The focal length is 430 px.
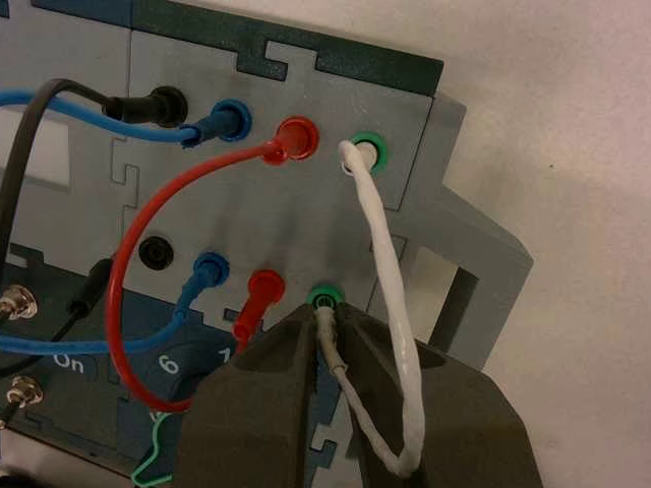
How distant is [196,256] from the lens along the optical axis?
156 millimetres

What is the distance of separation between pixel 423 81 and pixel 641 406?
0.743 ft

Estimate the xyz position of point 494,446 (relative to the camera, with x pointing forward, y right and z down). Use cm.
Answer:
(6.0, 2.3, 2.8)

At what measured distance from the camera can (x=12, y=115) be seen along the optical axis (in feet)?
0.483

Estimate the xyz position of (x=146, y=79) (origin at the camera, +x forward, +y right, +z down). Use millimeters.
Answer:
(135, -57, -52)

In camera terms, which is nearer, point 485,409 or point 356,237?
point 485,409

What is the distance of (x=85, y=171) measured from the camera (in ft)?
0.493

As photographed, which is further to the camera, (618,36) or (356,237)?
(618,36)

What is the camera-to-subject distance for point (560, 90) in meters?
0.190

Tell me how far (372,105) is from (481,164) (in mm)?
99

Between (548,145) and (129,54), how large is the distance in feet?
0.576

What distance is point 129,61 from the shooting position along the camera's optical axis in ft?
0.438

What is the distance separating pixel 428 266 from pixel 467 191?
0.043 metres

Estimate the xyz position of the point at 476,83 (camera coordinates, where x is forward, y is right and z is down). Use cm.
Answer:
(19.4, 6.6, -7.1)

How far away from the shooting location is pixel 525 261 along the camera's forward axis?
0.138 m

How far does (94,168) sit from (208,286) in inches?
2.32

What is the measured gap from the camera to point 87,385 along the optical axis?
0.625 feet

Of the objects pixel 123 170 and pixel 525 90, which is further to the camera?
pixel 525 90

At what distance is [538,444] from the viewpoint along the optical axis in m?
0.260

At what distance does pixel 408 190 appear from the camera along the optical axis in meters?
0.135

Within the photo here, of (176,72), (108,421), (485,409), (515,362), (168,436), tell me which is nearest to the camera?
(485,409)

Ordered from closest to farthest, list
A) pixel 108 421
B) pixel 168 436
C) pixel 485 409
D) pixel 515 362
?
pixel 485 409
pixel 168 436
pixel 108 421
pixel 515 362
